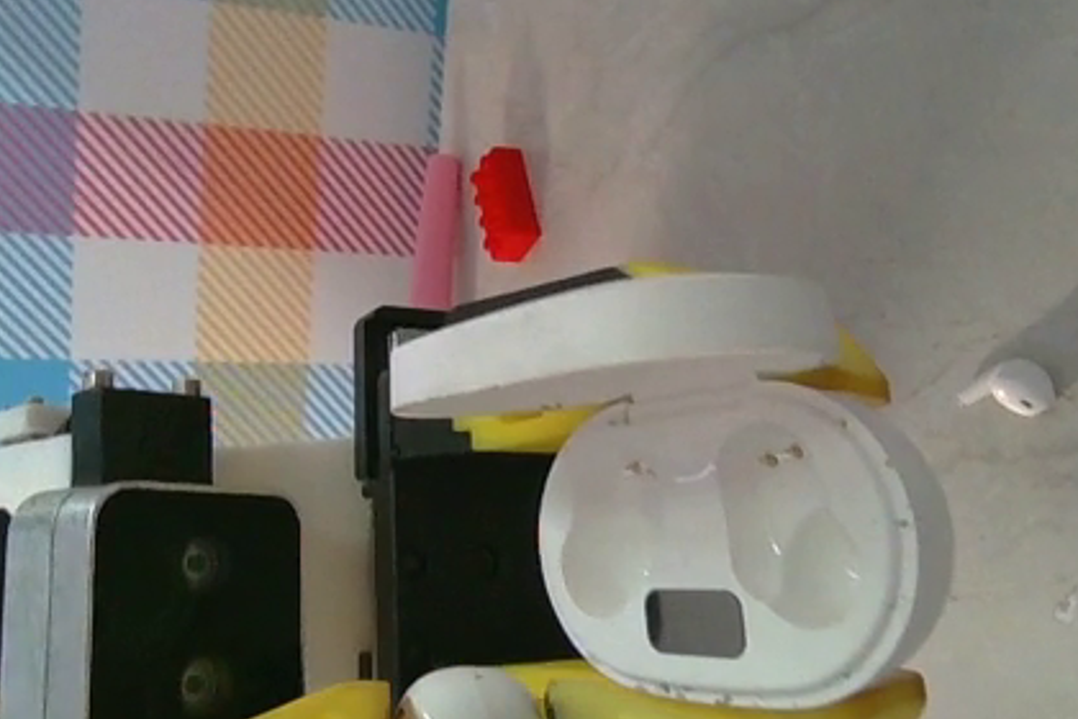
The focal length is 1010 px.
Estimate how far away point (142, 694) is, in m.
0.140
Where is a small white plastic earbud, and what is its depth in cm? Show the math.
Pixel: (1020, 386)
Endpoints: (968, 387), (1053, 387)
Span in pixels = 1053 - 968 = 85 px
Real span ~ 2.5 cm
Distance = focal length * real span / span in pixels = 1010 * 2.5 / 85 = 29.7 cm
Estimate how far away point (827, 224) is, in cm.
37.9
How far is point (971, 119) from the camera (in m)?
0.321
